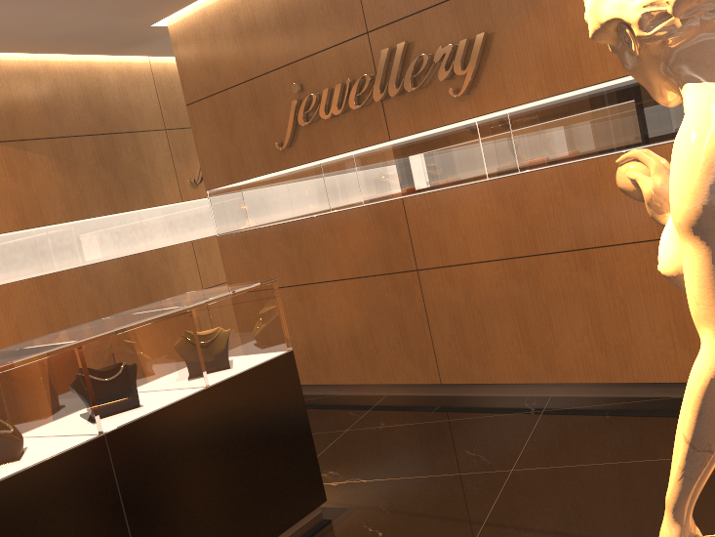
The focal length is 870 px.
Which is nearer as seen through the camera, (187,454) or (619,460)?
(187,454)

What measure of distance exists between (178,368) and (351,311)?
3039 millimetres

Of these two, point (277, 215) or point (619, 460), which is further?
point (277, 215)

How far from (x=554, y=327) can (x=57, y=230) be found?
439cm

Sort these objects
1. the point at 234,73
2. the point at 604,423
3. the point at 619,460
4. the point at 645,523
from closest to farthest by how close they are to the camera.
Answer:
the point at 645,523, the point at 619,460, the point at 604,423, the point at 234,73

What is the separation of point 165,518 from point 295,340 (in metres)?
3.68

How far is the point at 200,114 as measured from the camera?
24.0 feet

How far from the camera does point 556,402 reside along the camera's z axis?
17.9 feet

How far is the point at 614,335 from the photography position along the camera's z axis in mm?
5184

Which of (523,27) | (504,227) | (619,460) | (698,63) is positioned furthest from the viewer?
(504,227)

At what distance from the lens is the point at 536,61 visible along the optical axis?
5.16 meters

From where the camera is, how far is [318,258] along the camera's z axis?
6.72m

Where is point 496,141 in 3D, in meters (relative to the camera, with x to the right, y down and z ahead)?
(0.86, -0.79, 5.46)

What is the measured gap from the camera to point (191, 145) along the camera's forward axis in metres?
9.02

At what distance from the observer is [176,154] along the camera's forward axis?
881 cm

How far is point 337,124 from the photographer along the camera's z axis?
20.7 feet

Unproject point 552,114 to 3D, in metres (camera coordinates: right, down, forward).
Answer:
(1.15, -0.91, 5.17)

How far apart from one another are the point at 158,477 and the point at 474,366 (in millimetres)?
2944

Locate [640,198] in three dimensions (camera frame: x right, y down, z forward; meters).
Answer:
(0.57, -0.14, 1.76)

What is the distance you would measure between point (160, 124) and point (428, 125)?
3840 mm

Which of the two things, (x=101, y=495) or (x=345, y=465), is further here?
(x=345, y=465)

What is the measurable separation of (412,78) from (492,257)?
4.21ft

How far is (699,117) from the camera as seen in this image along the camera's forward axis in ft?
4.13
